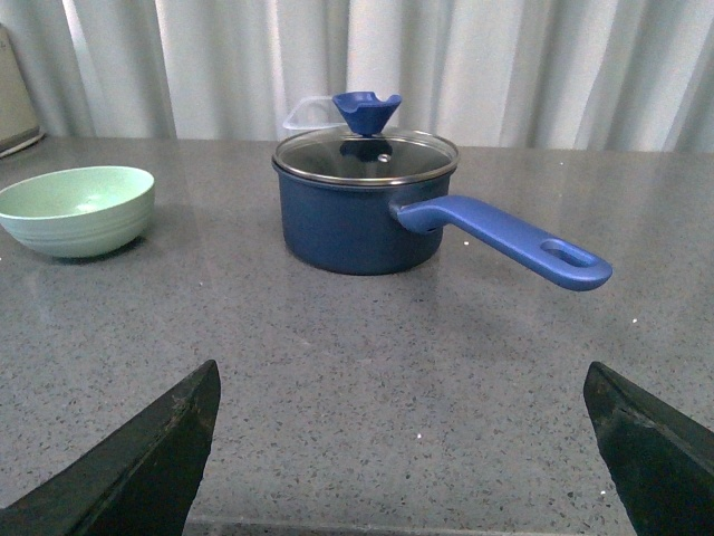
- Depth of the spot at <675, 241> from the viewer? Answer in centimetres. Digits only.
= 46
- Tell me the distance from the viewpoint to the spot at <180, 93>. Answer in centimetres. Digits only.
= 75
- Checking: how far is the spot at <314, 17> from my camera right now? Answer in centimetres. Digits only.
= 68
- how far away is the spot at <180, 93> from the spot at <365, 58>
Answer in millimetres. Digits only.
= 320
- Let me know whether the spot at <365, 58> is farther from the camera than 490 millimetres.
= Yes.
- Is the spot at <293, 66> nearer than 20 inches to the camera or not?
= No.
